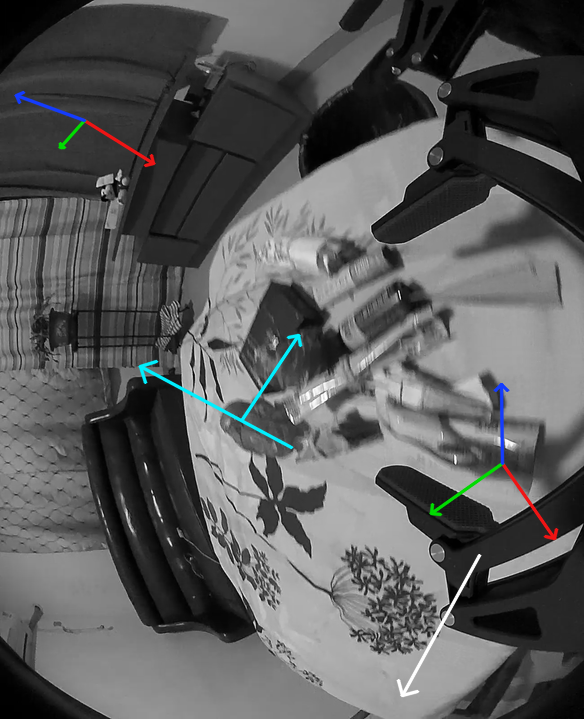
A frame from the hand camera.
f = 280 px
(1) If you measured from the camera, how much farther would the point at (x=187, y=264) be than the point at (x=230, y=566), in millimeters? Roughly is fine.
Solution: 1395 millimeters
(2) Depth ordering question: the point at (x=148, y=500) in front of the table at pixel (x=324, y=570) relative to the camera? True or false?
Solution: false
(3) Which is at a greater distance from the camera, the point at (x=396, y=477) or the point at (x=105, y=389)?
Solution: the point at (x=105, y=389)
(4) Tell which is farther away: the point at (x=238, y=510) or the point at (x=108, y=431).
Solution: the point at (x=108, y=431)
